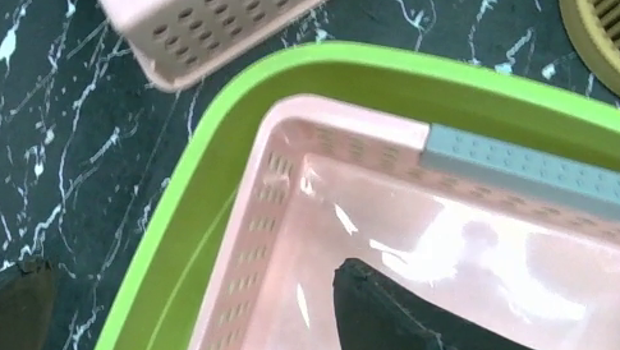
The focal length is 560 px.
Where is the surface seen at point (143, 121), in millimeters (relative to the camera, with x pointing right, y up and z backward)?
(-101, 32, -328)

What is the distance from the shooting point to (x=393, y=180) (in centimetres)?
30.5

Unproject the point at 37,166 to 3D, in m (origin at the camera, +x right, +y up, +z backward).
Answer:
(-0.174, 0.006, -0.333)

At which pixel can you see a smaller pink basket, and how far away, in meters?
(494, 313), 0.297 meters

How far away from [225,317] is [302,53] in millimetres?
123

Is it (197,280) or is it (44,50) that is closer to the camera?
(197,280)

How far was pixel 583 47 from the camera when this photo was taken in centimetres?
29.9

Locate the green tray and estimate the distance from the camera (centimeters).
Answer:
(187, 211), 24.9 centimeters

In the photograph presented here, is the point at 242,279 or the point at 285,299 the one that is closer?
the point at 242,279

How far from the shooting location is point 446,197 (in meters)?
0.301

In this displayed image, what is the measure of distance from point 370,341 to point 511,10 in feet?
0.808

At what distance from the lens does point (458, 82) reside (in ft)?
0.756

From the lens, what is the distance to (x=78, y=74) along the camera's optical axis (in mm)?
334

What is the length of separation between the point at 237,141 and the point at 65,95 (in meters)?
0.147

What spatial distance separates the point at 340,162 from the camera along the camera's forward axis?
1.008 ft

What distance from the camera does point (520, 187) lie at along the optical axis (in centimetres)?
22.8

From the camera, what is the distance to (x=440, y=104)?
0.245 meters

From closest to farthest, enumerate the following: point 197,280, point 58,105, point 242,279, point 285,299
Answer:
point 242,279 → point 197,280 → point 285,299 → point 58,105

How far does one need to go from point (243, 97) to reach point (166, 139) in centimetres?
10.2
